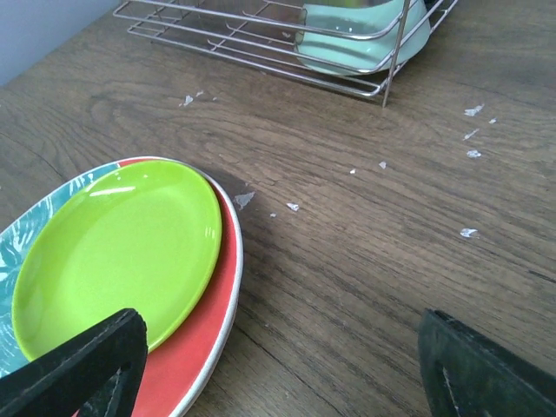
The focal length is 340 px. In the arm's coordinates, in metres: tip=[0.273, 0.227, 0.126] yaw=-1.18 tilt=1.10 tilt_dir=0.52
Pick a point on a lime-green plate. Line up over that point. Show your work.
Lime-green plate: at (132, 242)
Spot straight below the gripper: (330, 393)
Gap right in the image ≈ -0.130 m
Gap up in the image ≈ 0.095 m
Image right, in the arm's axes = (cos(yaw), sin(yaw)) = (cos(-1.18), sin(-1.18)) = (0.381, -0.925)
Image up, in the arm's axes = (-sin(yaw), cos(yaw)) = (0.925, 0.381)
Move = gap right · image right + gap up · image up = -0.130 · (0.381, -0.925) + 0.095 · (0.925, 0.381) = (0.038, 0.156) m
Target = tip + move = (0.273, 0.227) + (0.038, 0.156) = (0.311, 0.383) m
Distance to move = √(0.038² + 0.156²) = 0.161 m
Lined up before moving (within 0.02 m)? 0.161 ≥ 0.02, so no
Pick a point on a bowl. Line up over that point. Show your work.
Bowl: at (363, 56)
Spot straight below the gripper: (330, 393)
Gap right in the image ≈ 0.051 m
Gap up in the image ≈ 0.224 m
Image right, in the arm's axes = (cos(yaw), sin(yaw)) = (cos(-1.18), sin(-1.18)) = (0.381, -0.925)
Image up, in the arm's axes = (-sin(yaw), cos(yaw)) = (0.925, 0.381)
Move = gap right · image right + gap up · image up = 0.051 · (0.381, -0.925) + 0.224 · (0.925, 0.381) = (0.227, 0.038) m
Target = tip + move = (0.273, 0.227) + (0.227, 0.038) = (0.500, 0.265) m
Distance to move = √(0.227² + 0.038²) = 0.230 m
Lined up before moving (within 0.02 m)? 0.230 ≥ 0.02, so no
